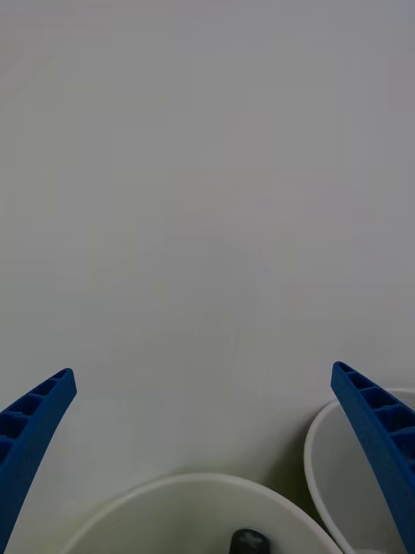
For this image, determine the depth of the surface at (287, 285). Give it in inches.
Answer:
10.8 in.
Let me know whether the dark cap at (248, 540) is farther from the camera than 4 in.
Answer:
Yes.
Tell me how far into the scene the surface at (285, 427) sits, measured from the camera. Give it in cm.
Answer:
30.4 cm.
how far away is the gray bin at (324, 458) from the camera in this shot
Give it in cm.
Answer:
31.5 cm.
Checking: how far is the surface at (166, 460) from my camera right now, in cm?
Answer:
25.7 cm.
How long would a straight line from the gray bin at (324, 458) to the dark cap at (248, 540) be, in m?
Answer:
0.101 m.
